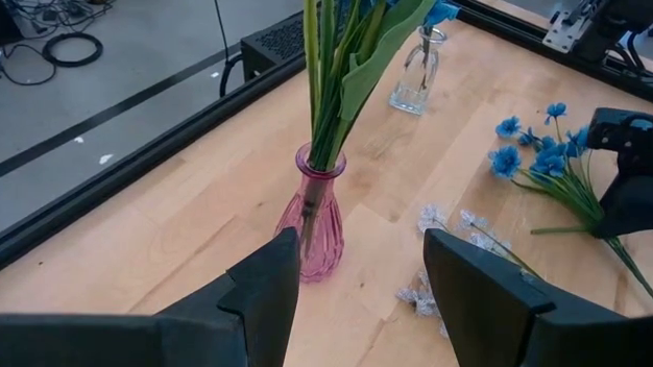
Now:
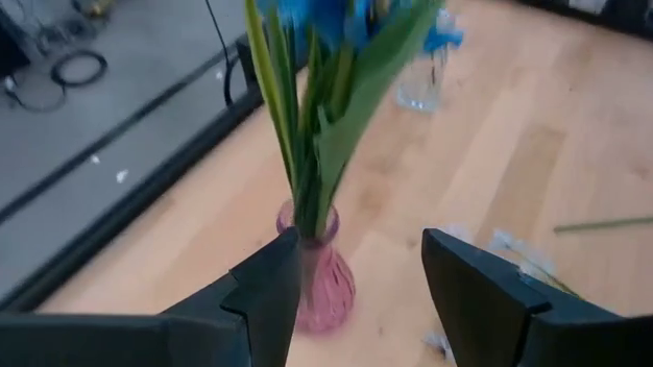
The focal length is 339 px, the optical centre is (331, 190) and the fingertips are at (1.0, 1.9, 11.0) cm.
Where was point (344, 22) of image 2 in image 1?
out of view
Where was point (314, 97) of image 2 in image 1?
[347, 48]
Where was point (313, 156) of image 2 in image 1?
[338, 96]
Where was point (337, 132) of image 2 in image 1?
[362, 72]
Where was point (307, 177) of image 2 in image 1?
[329, 118]
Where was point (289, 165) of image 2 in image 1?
[315, 109]
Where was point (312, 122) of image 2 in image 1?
[339, 69]
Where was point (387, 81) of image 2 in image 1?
[407, 32]
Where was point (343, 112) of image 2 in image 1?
[370, 54]
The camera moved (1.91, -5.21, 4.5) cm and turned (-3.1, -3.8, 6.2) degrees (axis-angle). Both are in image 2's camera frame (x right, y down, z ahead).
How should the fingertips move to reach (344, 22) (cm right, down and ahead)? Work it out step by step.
Match in image 1: out of view, so can't triangulate
Depth: about 9.8 cm
Right of the camera = (x - centre x) * depth / focal length = (344 - 331) * 9.8 / 339 = 0.4 cm
Down from the camera = (y - centre y) * depth / focal length = (22 - 190) * 9.8 / 339 = -4.9 cm
From the fingertips = (right, down, depth) - fingertips = (0.4, -4.9, 9.8) - (1.0, 1.9, 11.0) = (-0.6, -6.8, -1.2) cm
Between the fingers? no
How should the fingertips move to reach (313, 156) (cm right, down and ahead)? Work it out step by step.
Match in image 1: (338, 96)
Lens distortion: small
Corrected for the turn = (338, 96) rotated by (3.1, 3.8, -6.2) degrees = (349, 74)
Shift in y = 74 - 156 = -82 px
Pixels from centre = 74 - 190 = -116 px
Depth = (focal length * move down - pixels from centre * move ahead) / shift = (339 * (-5.21) - (-116) * 4.5) / (-82) = (-1766.19 - (-522)) / (-82) = -1244.19 / (-82) = 15.2 cm
Right of the camera = (x - centre x) * depth / focal length = (313 - 331) * 15.2 / 339 = -0.8 cm
Down from the camera = (y - centre y) * depth / focal length = (156 - 190) * 15.2 / 339 = -1.5 cm
From the fingertips = (right, down, depth) - fingertips = (-0.8, -1.5, 15.2) - (1.0, 1.9, 11.0) = (-1.8, -3.4, 4.2) cm
Between the fingers? no
